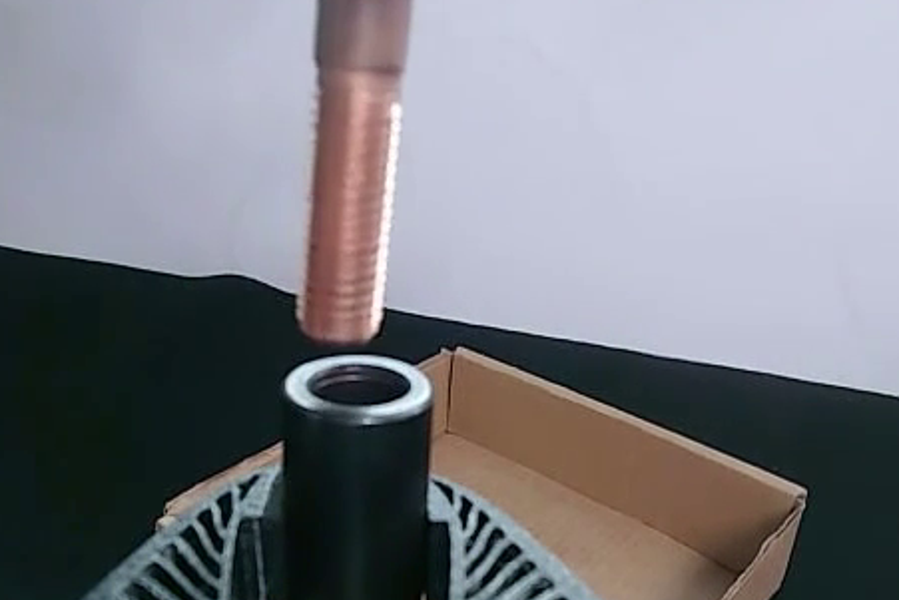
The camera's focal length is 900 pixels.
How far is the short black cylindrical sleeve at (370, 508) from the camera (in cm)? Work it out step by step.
True size ≈ 1.9 cm
Edge pixels: (284, 508), (425, 508)
Size in pixels = 425 - 284 = 141 px
Depth = focal length × true size / size in pixels = 900 × 1.9 / 141 = 12.1 cm
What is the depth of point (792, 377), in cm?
45.0
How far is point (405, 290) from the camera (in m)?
0.528
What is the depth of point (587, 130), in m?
0.442
